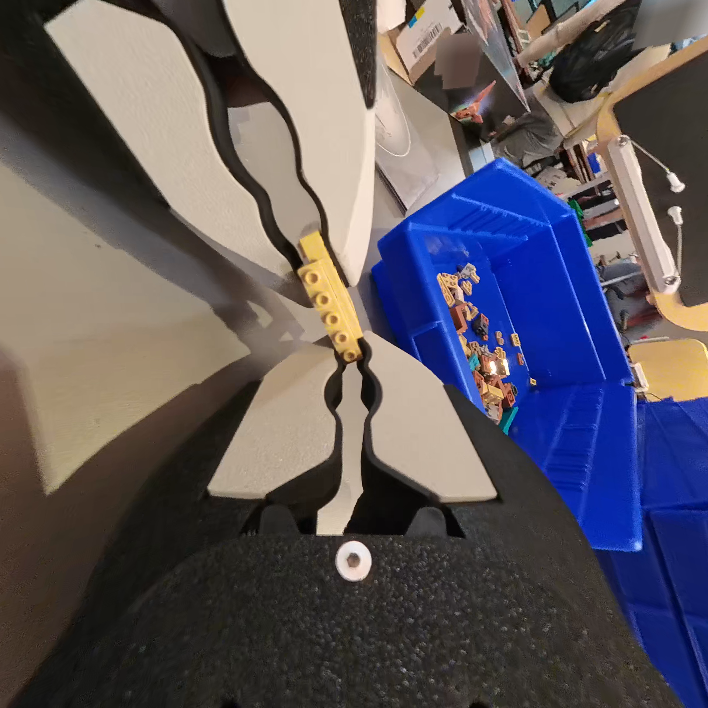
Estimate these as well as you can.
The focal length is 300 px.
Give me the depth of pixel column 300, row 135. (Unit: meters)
0.084

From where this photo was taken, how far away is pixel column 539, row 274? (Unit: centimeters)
37.5

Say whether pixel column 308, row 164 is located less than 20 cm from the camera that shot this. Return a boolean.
True

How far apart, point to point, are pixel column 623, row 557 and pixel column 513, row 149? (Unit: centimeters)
276.5

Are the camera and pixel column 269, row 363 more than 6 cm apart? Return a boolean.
True

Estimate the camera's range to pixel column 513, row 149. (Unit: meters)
2.188

